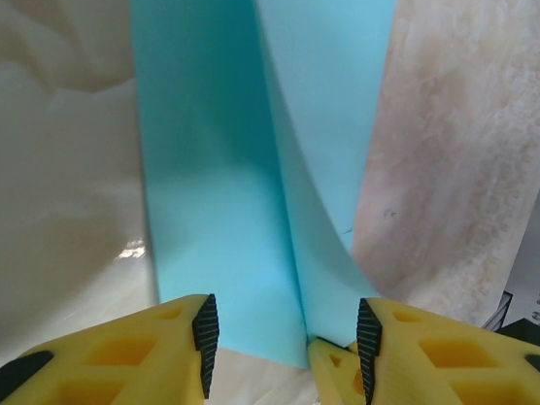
### how far is the hand from the sheet seen at (205, 183) at the finger tips
Options: 27 mm | 44 mm
44 mm

